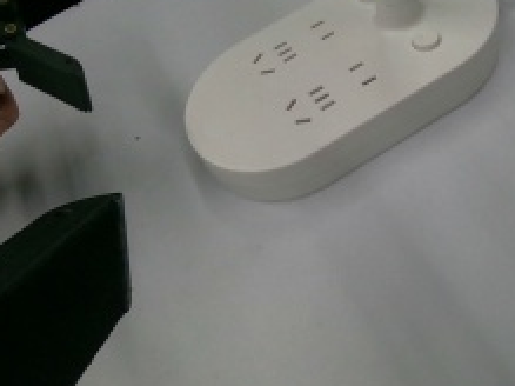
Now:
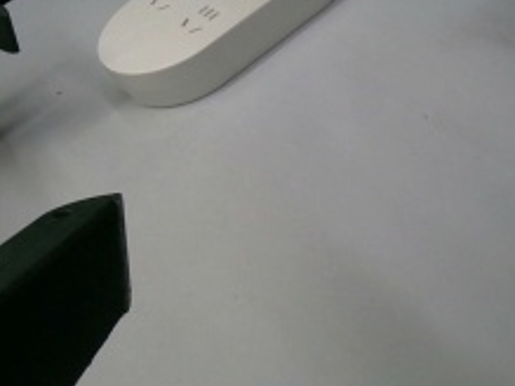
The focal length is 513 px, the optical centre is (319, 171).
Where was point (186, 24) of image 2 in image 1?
[293, 108]
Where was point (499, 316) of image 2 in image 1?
out of view
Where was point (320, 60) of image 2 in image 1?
[449, 184]
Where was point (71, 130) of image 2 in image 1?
[145, 197]
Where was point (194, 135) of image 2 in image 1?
[282, 251]
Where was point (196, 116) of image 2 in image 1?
[287, 223]
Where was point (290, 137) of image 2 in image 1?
[399, 296]
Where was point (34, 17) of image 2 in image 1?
[122, 18]
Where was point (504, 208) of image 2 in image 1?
out of view
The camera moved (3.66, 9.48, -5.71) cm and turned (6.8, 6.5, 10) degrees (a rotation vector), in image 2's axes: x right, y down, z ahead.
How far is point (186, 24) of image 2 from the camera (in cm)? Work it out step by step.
Match in image 1: (293, 108)
Lens distortion: small
With the camera's turn undone = (293, 108) rotated by (-6.8, -6.5, -10) degrees = (229, 179)
Disparity in y = 179 − 24 = 155 px
Pixels from centre = 179 − 171 = 8 px
Depth = (focal length × move down − pixels from centre × move ahead) / disparity = (513 × 9.48 − 8 × (-5.71)) / 155 = (4863.24 − (-45.68)) / 155 = 4908.92 / 155 = 31.7 cm
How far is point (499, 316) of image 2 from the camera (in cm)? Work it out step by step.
Match in image 1: out of view, so can't triangulate
Estimated depth ≈ 19.2 cm
